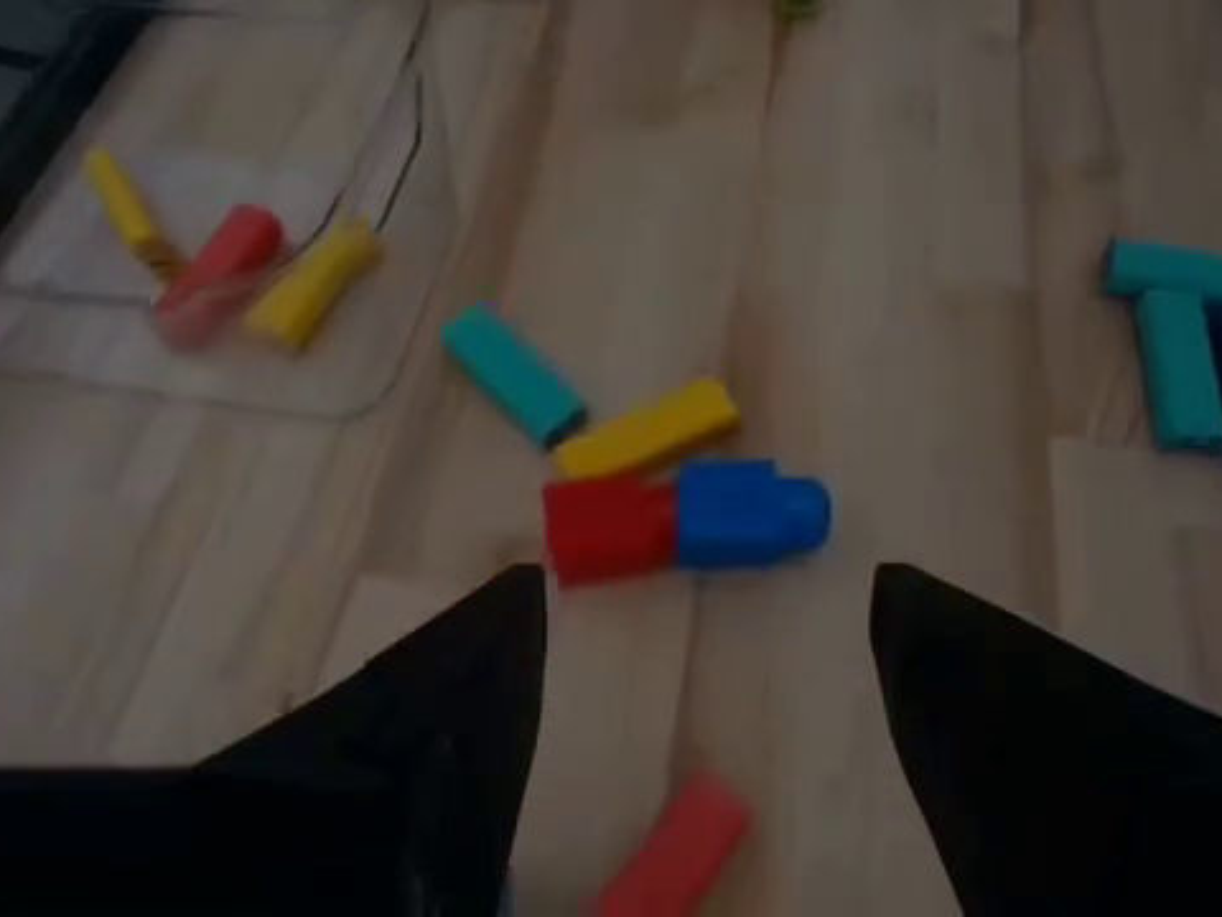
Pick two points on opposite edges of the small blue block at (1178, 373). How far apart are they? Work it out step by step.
Actual size ≈ 2.6 cm
Endpoints: (1147, 378), (1212, 368)
Apparent size = √((1212 - 1147)² + (378 - 368)²) = 66 px
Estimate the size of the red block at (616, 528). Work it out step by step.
Actual size ≈ 4.7 cm
Endpoints: (548, 534), (675, 523)
Apparent size = √((675 - 548)² + (534 - 523)²) = 127 px
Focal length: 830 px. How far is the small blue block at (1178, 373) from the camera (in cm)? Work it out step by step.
Depth = focal length · actual size / apparent size = 830 · 2.6 / 66 = 32.7 cm
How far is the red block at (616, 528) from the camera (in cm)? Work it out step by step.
Depth = focal length · actual size / apparent size = 830 · 4.7 / 127 = 30.7 cm
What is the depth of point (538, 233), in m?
0.413
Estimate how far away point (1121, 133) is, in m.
0.431
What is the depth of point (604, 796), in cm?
28.9
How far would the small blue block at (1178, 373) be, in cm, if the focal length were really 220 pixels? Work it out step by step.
Depth = focal length · actual size / apparent size = 220 · 2.6 / 66 = 8.7 cm
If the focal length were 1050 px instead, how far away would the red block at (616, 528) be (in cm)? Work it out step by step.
Depth = focal length · actual size / apparent size = 1050 · 4.7 / 127 = 38.9 cm
